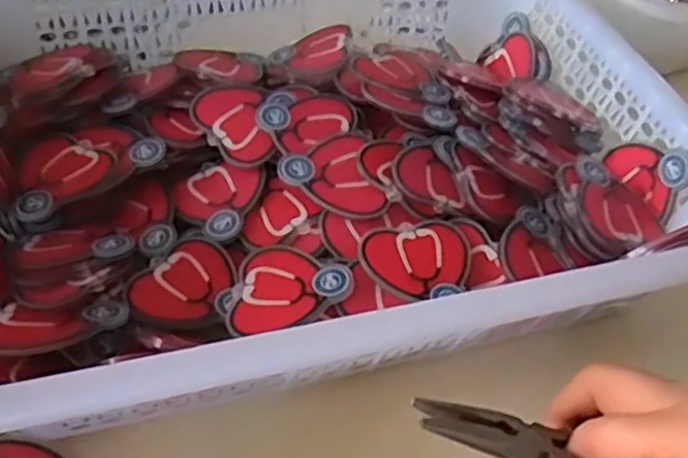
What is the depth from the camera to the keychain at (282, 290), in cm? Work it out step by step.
Edge pixels: (229, 306), (353, 280)
True size across the line of sight ≈ 5.7 cm
Size in pixels = √((353 - 229)² + (306 - 280)²) = 127 px
Focal length ≈ 710 px
Distance from the camera = focal length · true size / size in pixels = 710 · 5.7 / 127 = 31.9 cm
